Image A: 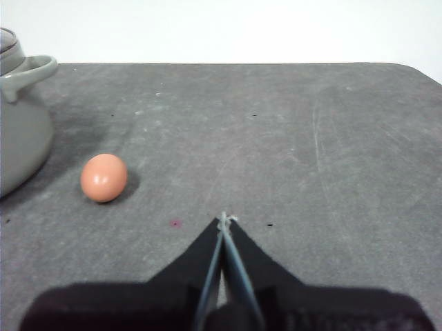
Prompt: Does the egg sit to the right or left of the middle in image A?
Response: left

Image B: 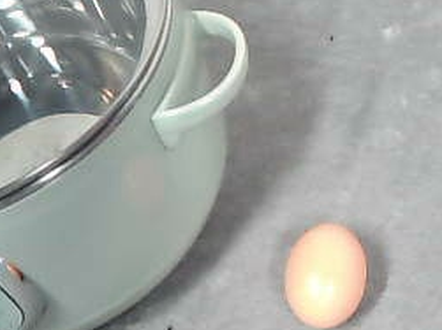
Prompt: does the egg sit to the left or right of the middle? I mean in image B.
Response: right

